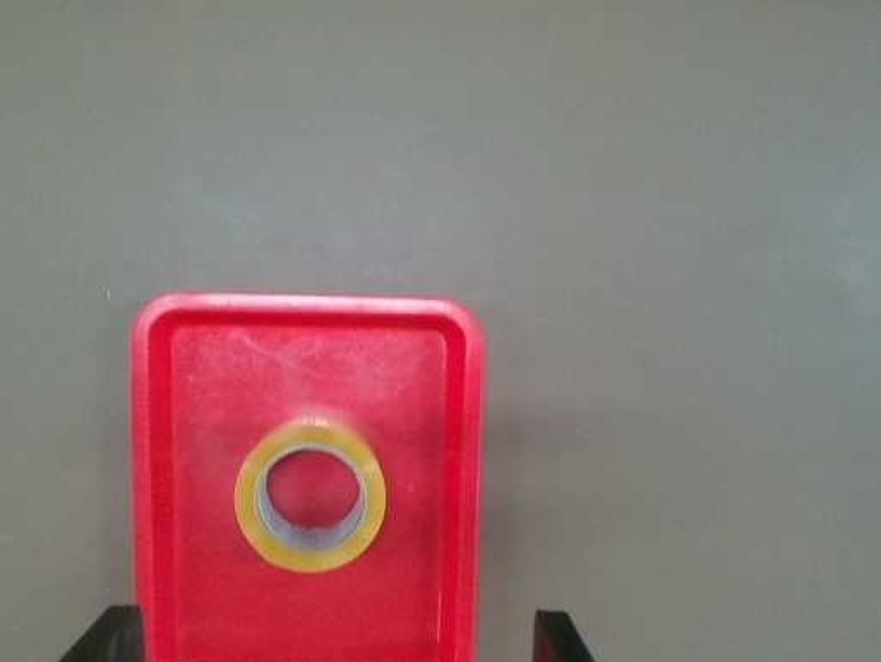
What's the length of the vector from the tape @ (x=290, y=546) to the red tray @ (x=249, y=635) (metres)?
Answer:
0.113 metres
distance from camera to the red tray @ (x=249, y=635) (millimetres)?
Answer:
550 millimetres
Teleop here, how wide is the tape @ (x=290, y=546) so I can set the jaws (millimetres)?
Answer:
110 millimetres
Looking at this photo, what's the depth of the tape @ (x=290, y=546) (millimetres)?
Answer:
494 millimetres
